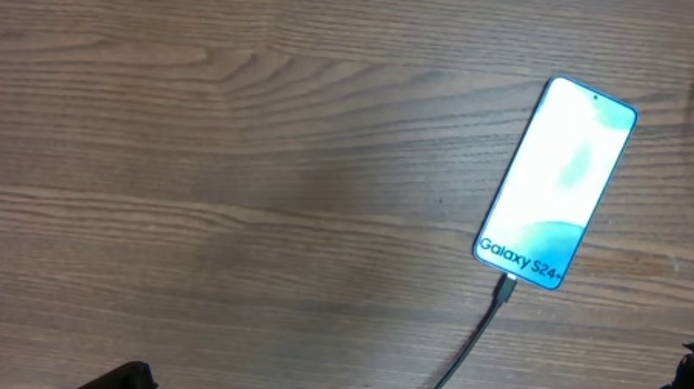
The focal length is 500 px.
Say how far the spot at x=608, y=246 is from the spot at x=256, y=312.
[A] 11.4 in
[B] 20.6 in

[A] 11.4 in

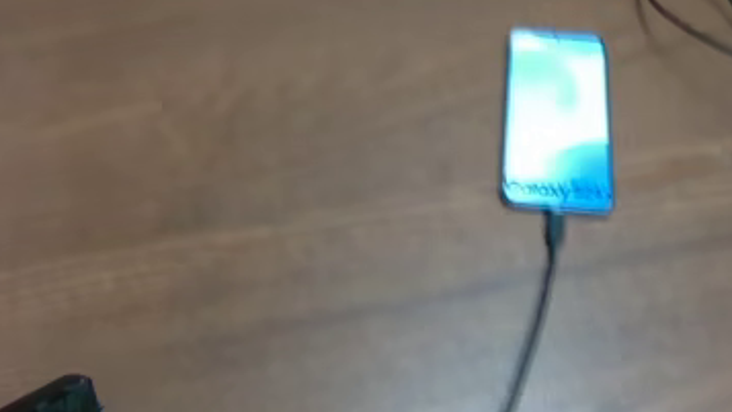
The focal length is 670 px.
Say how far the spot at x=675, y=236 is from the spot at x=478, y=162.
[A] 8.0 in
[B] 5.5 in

[B] 5.5 in

